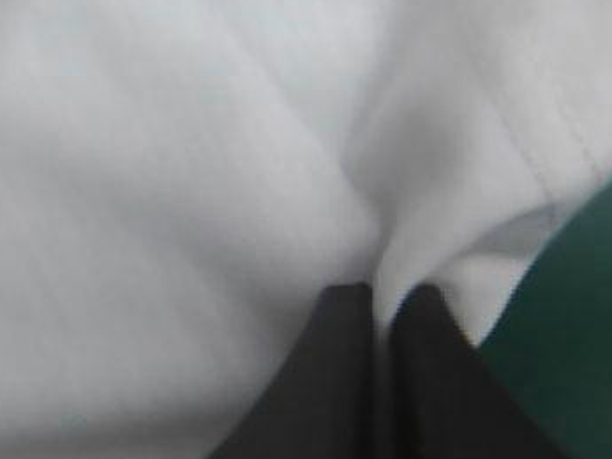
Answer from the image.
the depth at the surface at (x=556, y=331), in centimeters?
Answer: 12.9 cm, roughly.
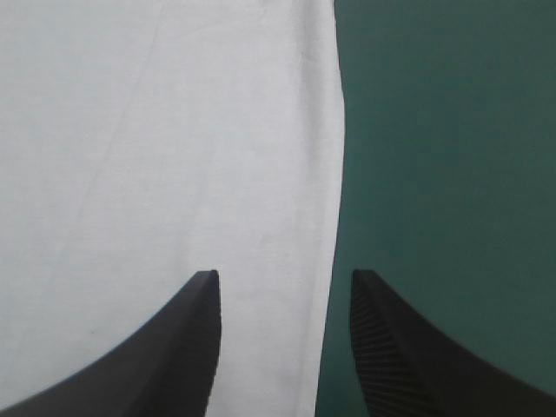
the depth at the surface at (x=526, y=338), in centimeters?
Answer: 22.6 cm, roughly.
